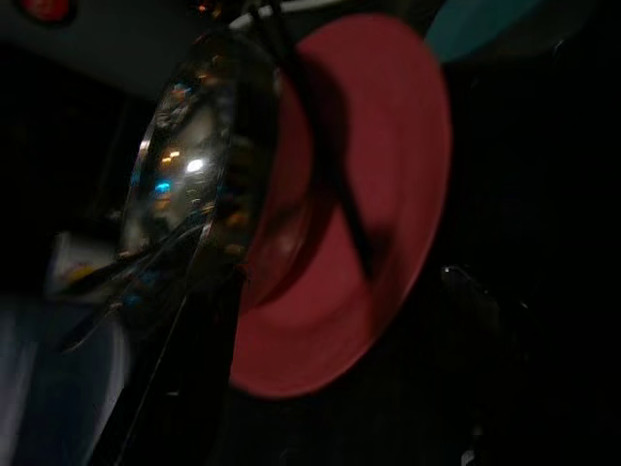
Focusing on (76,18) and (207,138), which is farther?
(76,18)

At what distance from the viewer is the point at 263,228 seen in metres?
0.169

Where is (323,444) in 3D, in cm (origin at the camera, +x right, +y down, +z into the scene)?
(0.6, 10.3, 18.7)

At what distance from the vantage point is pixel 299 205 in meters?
0.191

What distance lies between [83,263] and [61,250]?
0.026 m

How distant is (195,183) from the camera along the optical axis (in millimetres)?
244

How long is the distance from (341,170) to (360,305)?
0.081 m

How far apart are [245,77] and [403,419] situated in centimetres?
15.9

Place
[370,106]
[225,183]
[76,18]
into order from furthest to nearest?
[76,18] > [370,106] > [225,183]

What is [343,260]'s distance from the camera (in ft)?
0.676

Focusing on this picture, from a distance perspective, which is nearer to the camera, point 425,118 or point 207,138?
point 425,118

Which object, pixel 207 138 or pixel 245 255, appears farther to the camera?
pixel 207 138

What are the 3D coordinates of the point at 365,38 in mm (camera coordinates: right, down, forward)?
(28, -102, 209)

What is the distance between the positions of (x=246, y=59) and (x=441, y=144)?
92mm

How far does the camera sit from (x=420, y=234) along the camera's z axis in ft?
0.523

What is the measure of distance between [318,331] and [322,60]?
16.0 cm

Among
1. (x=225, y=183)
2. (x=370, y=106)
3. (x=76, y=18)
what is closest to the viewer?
(x=225, y=183)

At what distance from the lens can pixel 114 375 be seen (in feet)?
1.262

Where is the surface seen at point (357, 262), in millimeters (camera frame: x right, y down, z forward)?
(22, 16, 194)

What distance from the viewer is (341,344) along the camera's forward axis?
0.181 m

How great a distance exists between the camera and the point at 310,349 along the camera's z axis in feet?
0.647

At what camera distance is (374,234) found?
0.630 ft

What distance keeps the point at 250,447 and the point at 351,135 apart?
7.44 inches
